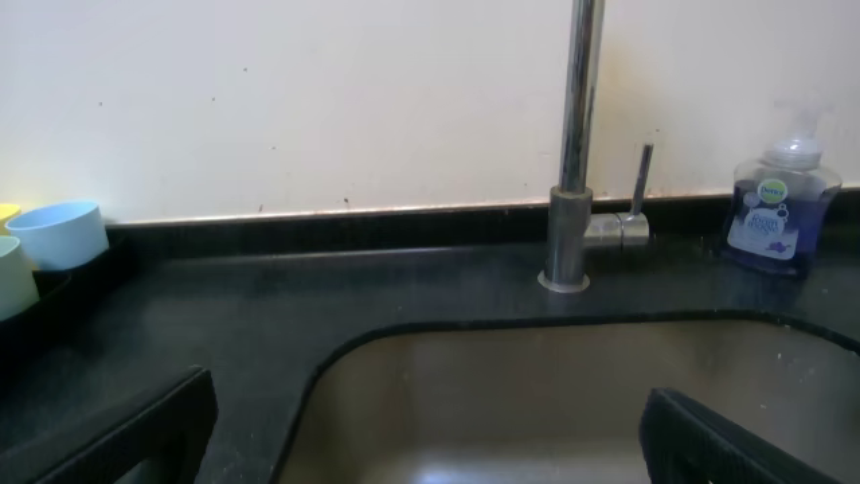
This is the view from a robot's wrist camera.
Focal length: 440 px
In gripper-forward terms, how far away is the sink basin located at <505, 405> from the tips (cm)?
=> Approx. 23.0 centimeters
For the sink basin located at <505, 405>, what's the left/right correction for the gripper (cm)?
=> 7.0 centimeters right
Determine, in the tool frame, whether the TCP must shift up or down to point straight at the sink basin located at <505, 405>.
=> Down
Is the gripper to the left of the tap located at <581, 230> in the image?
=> Yep
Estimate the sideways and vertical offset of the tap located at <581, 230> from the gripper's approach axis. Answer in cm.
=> 13.1 centimeters right, 9.7 centimeters down
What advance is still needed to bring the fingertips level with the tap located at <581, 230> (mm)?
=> Approx. 284 millimeters
